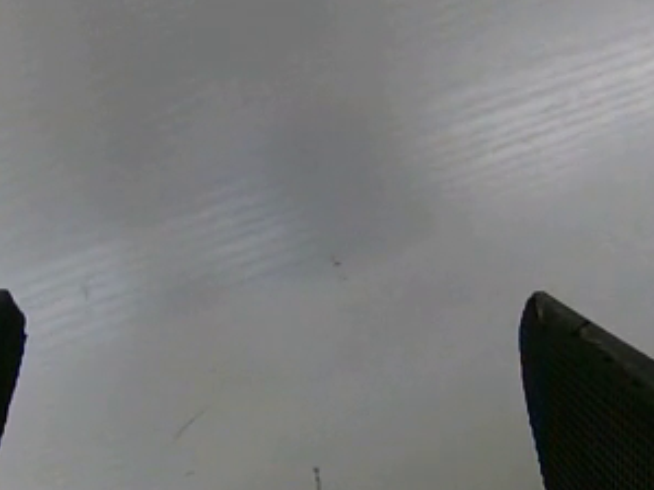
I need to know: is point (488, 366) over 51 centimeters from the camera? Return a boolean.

false

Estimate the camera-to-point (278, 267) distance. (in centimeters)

29.3 centimeters

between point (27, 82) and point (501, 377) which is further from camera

point (501, 377)

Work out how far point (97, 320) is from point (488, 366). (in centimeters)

15.0 centimeters

